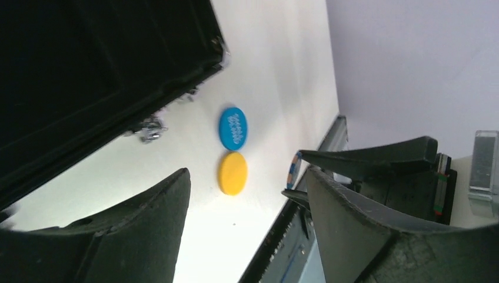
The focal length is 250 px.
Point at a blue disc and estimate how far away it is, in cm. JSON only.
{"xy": [233, 126], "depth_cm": 28.8}
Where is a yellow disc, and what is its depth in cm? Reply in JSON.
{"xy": [233, 170], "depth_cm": 29.1}
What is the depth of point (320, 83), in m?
0.569
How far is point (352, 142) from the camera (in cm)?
79.0
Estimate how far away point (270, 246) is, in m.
0.388
